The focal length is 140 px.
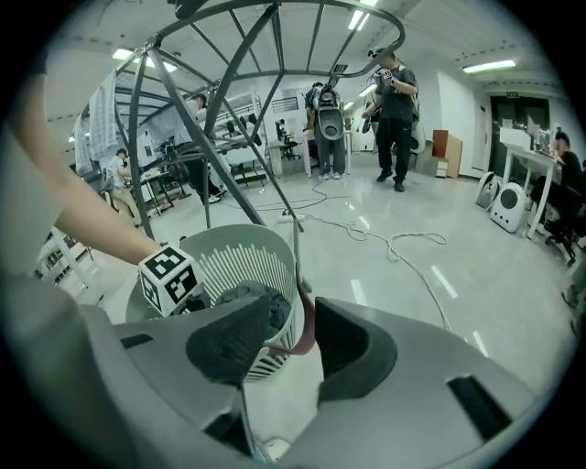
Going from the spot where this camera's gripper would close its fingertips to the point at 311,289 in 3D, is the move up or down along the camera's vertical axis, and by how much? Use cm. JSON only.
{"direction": "down", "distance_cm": 16.7}

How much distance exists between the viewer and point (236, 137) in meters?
2.472

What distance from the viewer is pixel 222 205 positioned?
1.692 meters

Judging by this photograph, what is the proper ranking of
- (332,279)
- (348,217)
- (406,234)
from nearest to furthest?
1. (332,279)
2. (406,234)
3. (348,217)

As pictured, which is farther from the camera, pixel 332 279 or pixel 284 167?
pixel 284 167

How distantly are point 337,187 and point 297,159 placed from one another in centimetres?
209.1

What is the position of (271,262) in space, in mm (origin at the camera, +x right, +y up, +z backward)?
(-57, -81, -347)

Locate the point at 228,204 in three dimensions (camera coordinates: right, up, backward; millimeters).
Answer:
(-843, 339, -1665)

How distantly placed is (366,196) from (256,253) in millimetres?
1290

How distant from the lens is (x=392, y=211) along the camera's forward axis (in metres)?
0.932

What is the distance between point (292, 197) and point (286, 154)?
8.544 feet

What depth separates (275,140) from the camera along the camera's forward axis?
9.454ft

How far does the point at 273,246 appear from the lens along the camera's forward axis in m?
0.310

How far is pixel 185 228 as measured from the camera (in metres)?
1.270

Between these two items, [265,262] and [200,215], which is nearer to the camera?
[265,262]

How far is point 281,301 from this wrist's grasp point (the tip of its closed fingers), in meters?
0.306

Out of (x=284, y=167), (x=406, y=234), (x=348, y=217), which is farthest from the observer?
(x=284, y=167)

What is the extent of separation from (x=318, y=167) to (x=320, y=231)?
274.4cm

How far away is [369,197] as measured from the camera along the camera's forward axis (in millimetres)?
1230

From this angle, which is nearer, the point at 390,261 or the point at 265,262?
the point at 265,262

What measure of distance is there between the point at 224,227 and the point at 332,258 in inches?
18.54

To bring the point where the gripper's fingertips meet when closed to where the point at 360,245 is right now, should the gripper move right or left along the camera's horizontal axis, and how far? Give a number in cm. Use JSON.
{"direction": "right", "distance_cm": 34.4}

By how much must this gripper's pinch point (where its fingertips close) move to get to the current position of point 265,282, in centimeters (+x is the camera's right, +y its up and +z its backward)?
(-8.1, -11.1, -31.1)

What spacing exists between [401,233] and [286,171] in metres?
3.161

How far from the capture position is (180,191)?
11.621 feet

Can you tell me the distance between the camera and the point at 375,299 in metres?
0.406

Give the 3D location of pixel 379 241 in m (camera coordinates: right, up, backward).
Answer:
(0.455, -0.055, -0.663)
